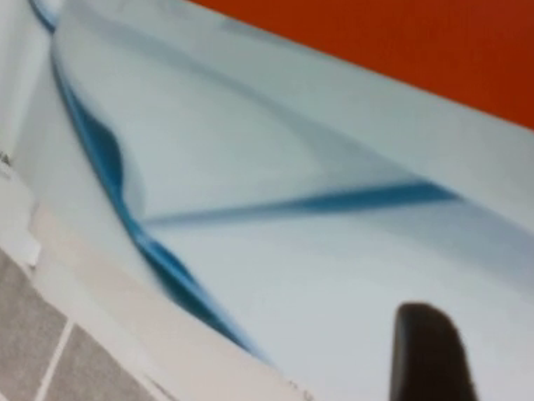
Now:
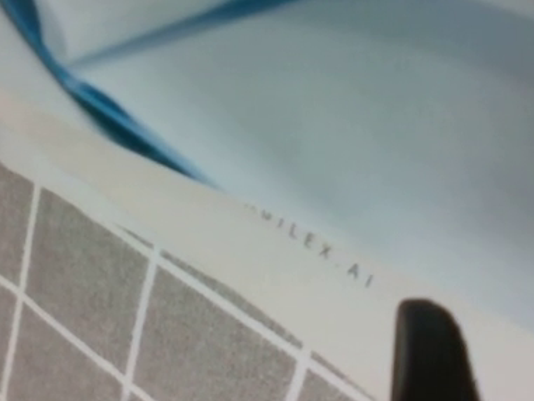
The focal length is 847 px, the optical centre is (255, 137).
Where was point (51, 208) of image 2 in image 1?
[80, 346]
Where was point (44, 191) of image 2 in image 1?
[76, 328]
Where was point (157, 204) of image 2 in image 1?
[196, 365]
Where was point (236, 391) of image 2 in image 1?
out of view
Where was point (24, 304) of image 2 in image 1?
out of view
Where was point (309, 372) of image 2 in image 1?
out of view
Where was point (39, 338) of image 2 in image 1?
out of view
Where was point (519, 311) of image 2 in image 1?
out of view
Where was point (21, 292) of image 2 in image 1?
out of view
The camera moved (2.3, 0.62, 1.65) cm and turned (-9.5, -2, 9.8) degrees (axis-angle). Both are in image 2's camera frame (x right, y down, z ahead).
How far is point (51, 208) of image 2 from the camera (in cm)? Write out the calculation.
Same point in image 1: (80, 346)
Lens distortion: small
Corrected for the turn = (80, 346) rotated by (9.5, 2, -9.8) degrees = (140, 225)
Parallax in x = 140 - 51 = 89 px
Pixels from centre = 140 - 255 = -115 px
Depth = (focal length * move right - pixels from centre * move ahead) / parallax = (847 * 2.3 - (-115) * 1.65) / 89 = (1948.1 - (-189.75)) / 89 = 2137.85 / 89 = 24.0 cm
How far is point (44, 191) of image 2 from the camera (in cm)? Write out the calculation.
Same point in image 1: (76, 328)
Lens distortion: small
Corrected for the turn = (76, 328) rotated by (9.5, 2, -9.8) degrees = (133, 208)
Parallax in x = 133 - 44 = 89 px
Pixels from centre = 133 - 255 = -122 px
Depth = (focal length * move right - pixels from centre * move ahead) / parallax = (847 * 2.3 - (-122) * 1.65) / 89 = (1948.1 - (-201.3)) / 89 = 2149.4 / 89 = 24.2 cm
